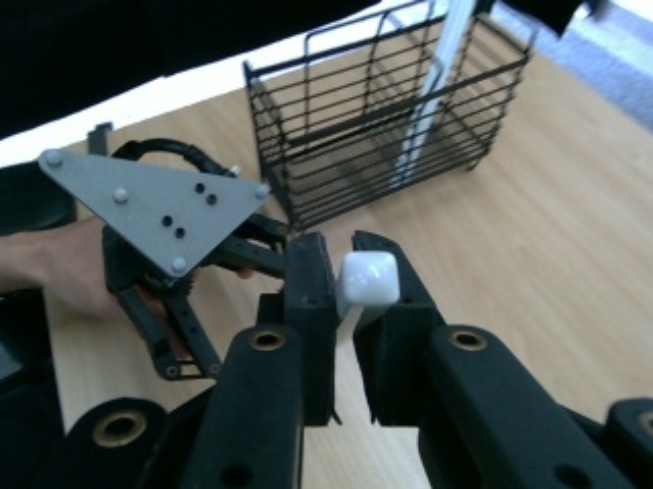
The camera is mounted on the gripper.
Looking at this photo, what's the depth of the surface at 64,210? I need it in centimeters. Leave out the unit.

38.5

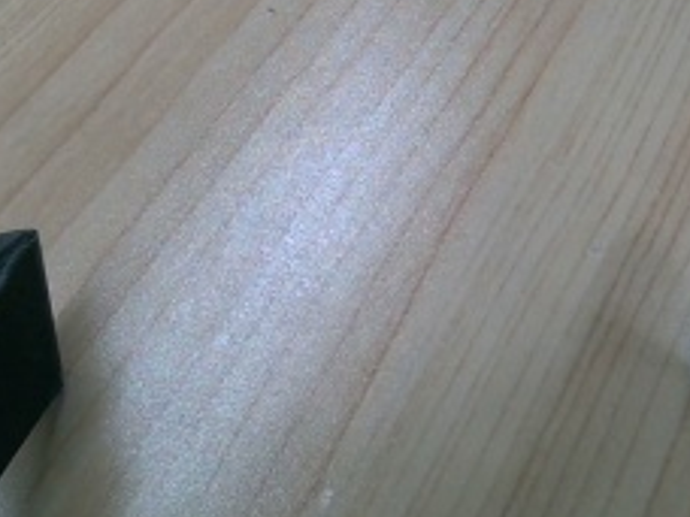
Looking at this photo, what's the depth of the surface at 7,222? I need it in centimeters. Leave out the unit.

10.5

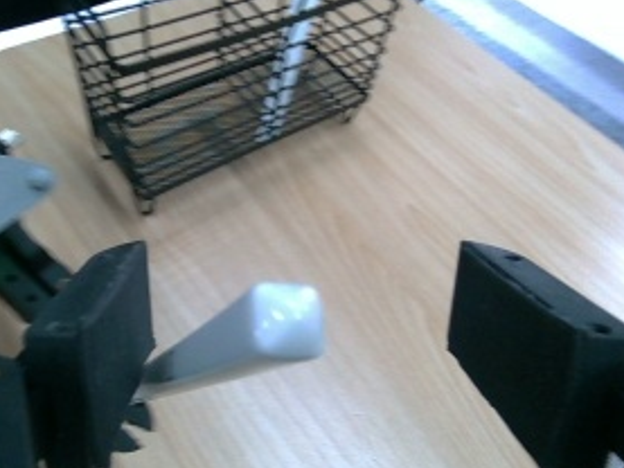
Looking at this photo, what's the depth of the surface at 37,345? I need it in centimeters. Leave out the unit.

6.1

